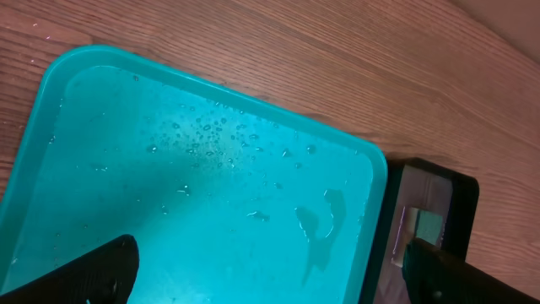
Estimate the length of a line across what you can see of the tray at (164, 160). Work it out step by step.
Actual size ~ 41.2 cm
Edge pixels: (14, 166), (382, 195)
Apparent size = sqrt((382 - 14)**2 + (195 - 166)**2) = 369 px
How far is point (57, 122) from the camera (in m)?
0.24
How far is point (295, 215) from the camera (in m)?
0.35
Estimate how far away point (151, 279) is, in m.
0.28
